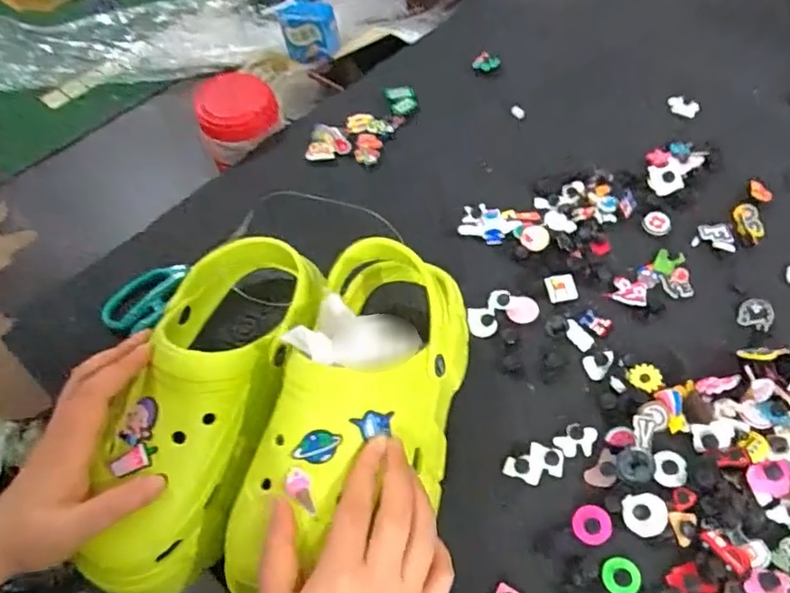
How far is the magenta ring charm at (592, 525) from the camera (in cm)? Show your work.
Opposite edges: (570, 525), (612, 525)
Actual size ~ 2.9 cm
Apparent size = 612 - 570 = 42 px
Focal length ~ 580 px
Distance from the camera = focal length * actual size / apparent size = 580 * 2.9 / 42 = 40.0 cm
